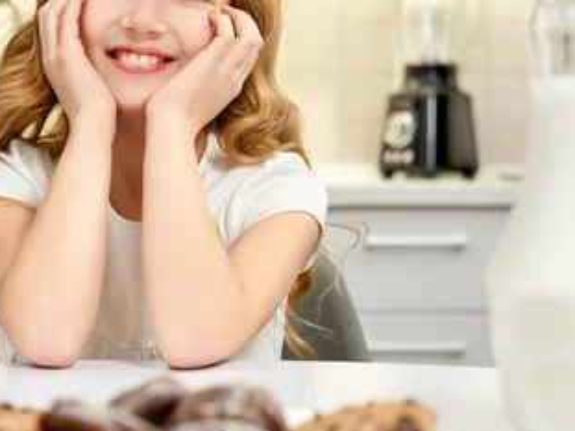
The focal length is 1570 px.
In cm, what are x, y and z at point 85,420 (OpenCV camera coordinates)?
(-9, 9, 71)

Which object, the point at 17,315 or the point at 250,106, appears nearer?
the point at 17,315

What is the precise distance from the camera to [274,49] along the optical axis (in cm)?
184

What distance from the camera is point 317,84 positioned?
343 centimetres

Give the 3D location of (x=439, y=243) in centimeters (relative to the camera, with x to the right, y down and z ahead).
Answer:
(28, 5, 286)

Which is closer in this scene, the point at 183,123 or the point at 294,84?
the point at 183,123

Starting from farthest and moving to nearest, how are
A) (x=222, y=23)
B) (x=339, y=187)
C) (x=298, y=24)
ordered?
1. (x=298, y=24)
2. (x=339, y=187)
3. (x=222, y=23)

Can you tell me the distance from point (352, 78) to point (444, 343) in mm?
777

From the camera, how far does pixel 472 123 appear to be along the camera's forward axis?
3151 mm

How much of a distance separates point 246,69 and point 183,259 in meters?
0.30

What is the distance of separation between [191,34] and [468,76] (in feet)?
6.15

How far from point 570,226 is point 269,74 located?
3.42 ft

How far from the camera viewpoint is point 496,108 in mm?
3440

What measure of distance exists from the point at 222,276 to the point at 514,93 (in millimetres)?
2159

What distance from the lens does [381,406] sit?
785mm

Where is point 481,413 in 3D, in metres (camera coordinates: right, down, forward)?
(0.12, 0.13, 1.01)

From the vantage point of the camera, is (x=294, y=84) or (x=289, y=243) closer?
(x=289, y=243)

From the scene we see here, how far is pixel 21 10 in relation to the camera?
11.1 feet

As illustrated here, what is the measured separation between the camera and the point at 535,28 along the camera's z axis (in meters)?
0.87

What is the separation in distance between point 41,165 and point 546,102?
35.9 inches

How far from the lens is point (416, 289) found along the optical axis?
2.89m

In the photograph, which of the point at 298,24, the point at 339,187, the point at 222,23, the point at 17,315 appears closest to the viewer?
the point at 17,315

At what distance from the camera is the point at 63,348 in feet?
4.19
